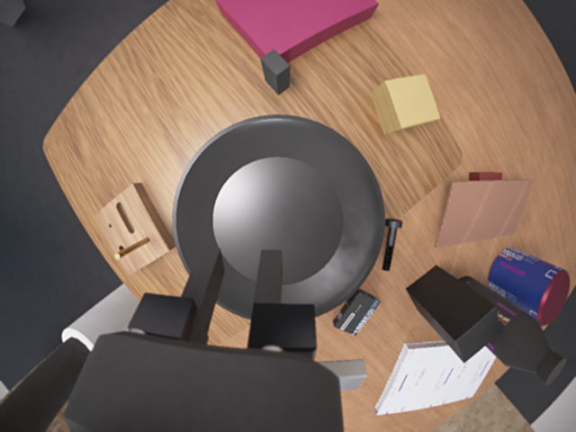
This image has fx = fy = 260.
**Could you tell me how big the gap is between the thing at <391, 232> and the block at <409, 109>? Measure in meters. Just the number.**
0.089

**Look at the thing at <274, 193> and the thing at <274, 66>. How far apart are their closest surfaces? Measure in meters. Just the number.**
0.024

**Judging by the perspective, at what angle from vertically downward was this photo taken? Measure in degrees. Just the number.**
10

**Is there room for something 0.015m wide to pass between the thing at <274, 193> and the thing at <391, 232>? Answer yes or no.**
no

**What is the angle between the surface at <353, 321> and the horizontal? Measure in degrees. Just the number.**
0

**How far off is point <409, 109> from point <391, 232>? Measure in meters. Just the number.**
0.125

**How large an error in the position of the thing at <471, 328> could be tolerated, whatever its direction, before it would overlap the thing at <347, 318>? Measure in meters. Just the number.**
0.037

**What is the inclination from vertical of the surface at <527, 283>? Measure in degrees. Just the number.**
0

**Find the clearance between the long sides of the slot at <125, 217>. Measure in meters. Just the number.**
0.010

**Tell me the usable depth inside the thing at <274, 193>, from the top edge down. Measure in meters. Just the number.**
0.017

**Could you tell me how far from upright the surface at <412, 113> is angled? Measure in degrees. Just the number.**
90

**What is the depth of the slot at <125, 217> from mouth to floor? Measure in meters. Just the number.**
0.010

